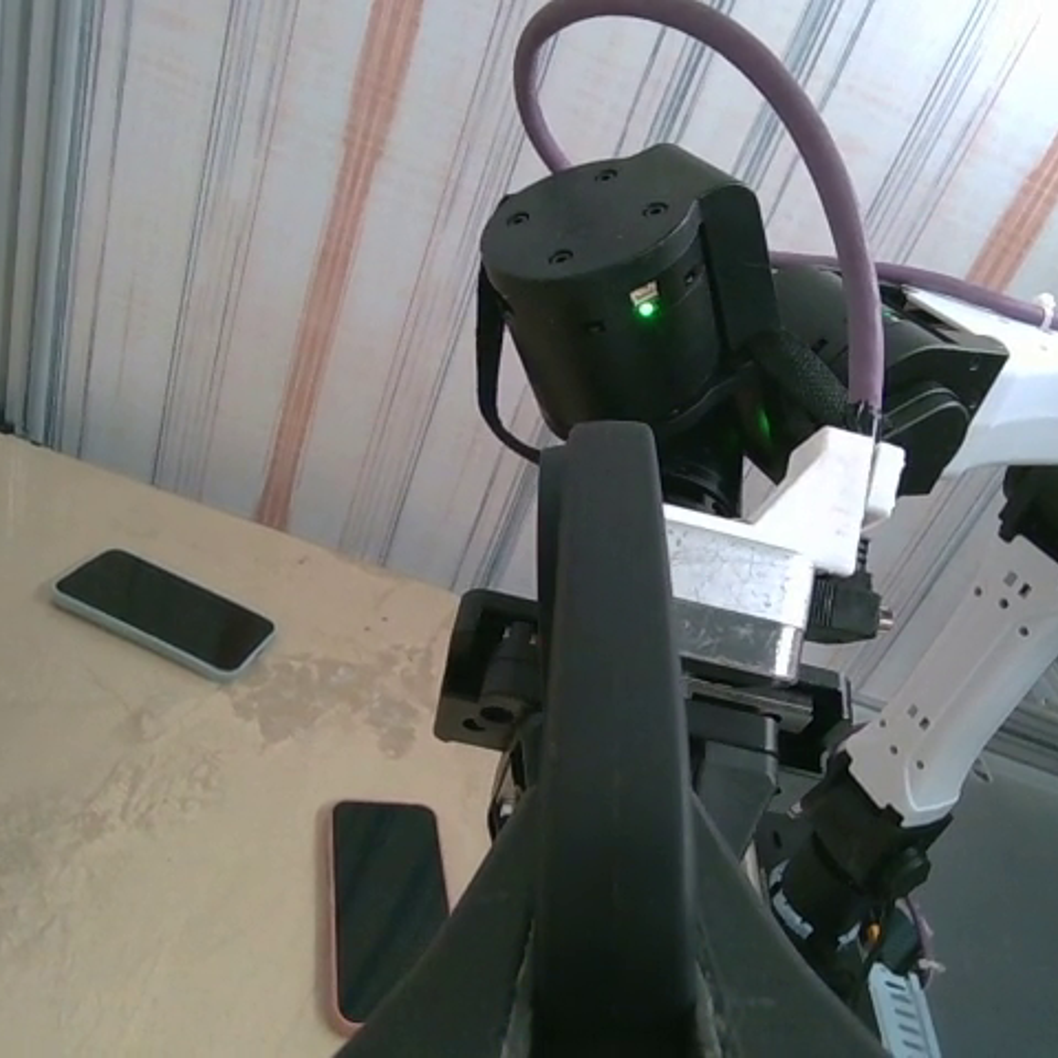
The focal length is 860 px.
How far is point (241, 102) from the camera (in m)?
0.685
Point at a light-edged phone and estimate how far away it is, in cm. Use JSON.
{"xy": [122, 594], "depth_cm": 63.6}
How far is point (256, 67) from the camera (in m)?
0.672
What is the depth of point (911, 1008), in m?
0.604
